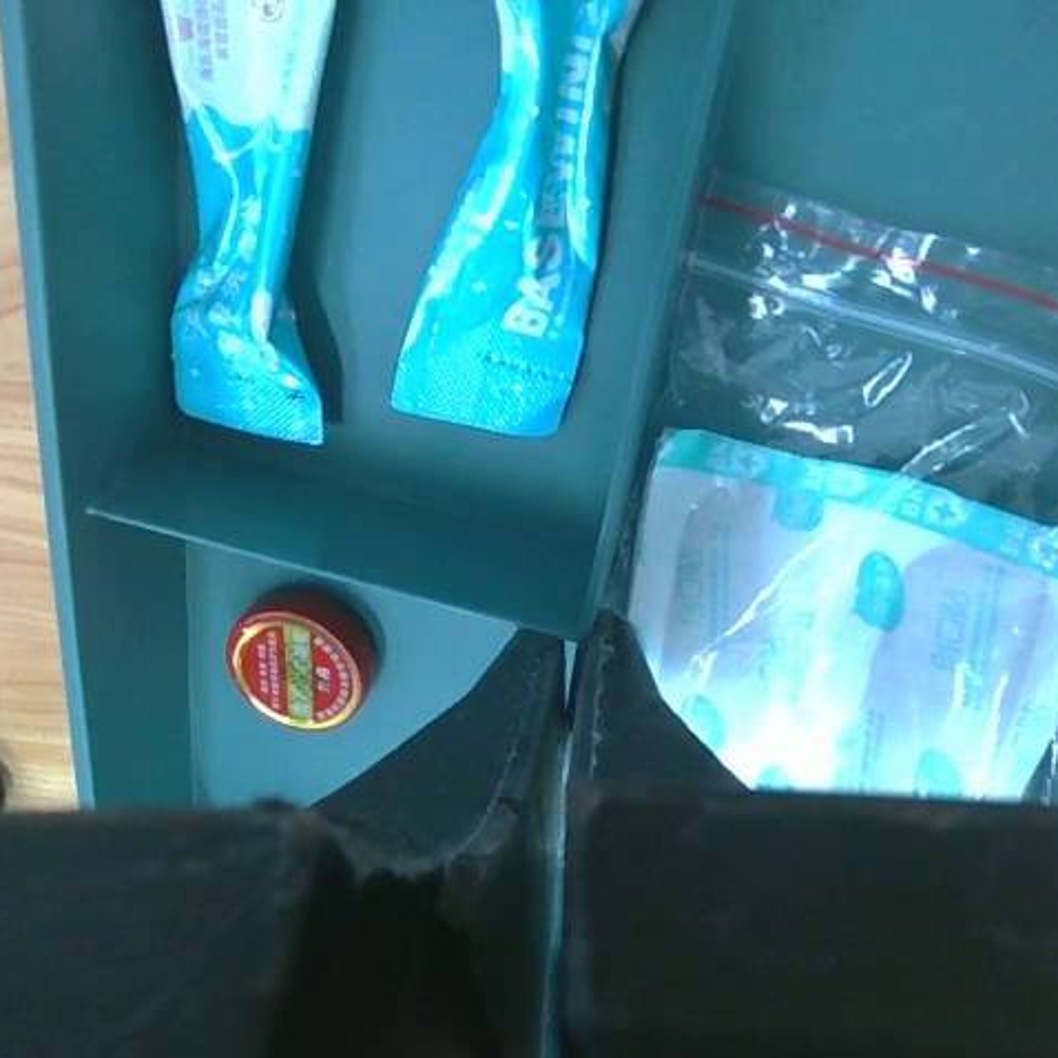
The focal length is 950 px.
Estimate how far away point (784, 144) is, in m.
0.123
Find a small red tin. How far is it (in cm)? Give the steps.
Location: (302, 642)
Opposite edges: (252, 606), (355, 709)
Size in the image = √((355 − 252)² + (709 − 606)²) = 146 px
Real size ≈ 2.4 cm
Distance from the camera = focal length × real size ÷ size in the image = 950 × 2.4 ÷ 146 = 15.6 cm
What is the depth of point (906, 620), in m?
0.136
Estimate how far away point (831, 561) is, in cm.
13.7
